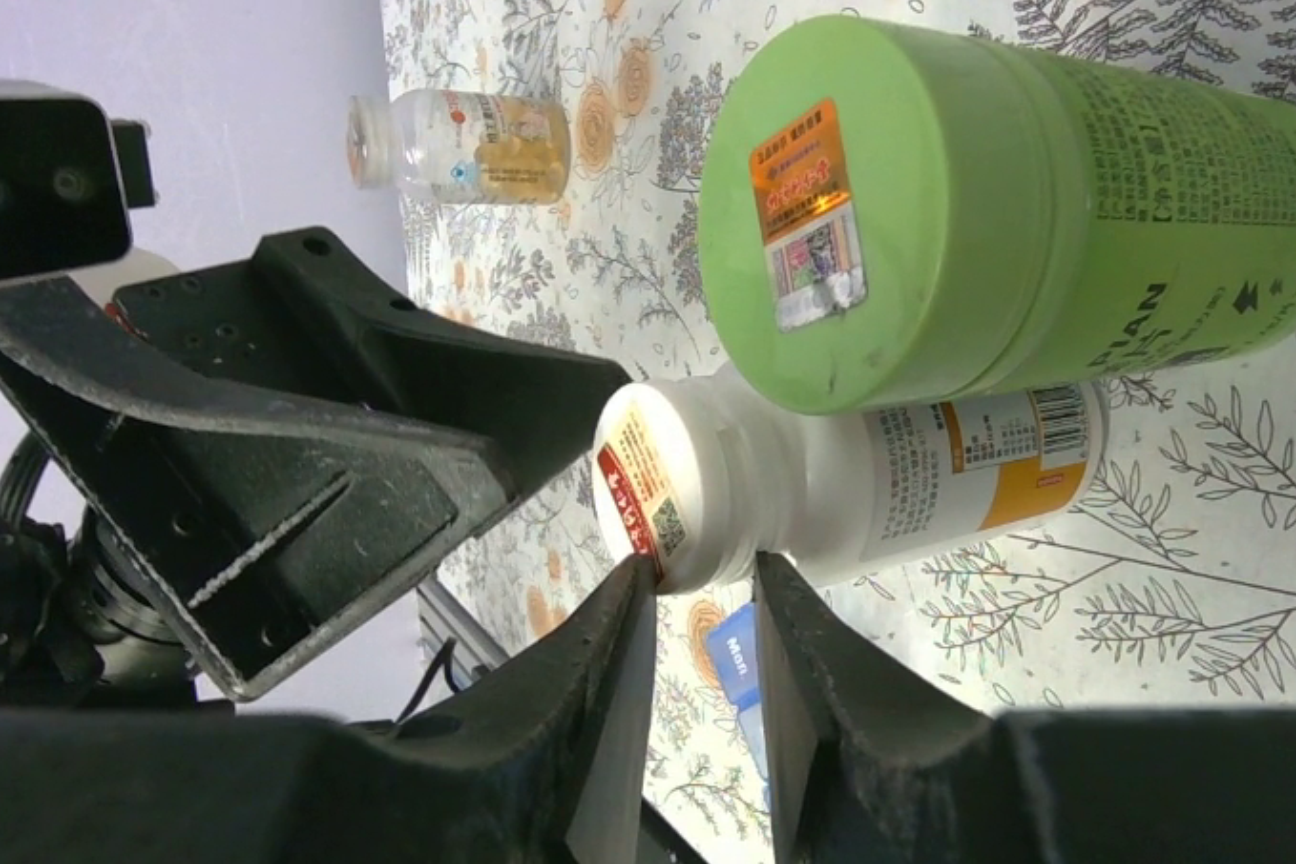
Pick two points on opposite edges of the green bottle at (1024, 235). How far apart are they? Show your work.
Physical size ≈ 4.2 cm
Endpoints: (999, 389), (1055, 56)
Apparent size = √((1055 - 999)² + (389 - 56)²) = 338 px
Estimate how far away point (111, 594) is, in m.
0.227
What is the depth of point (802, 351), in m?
0.109
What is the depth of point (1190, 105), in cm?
11.7
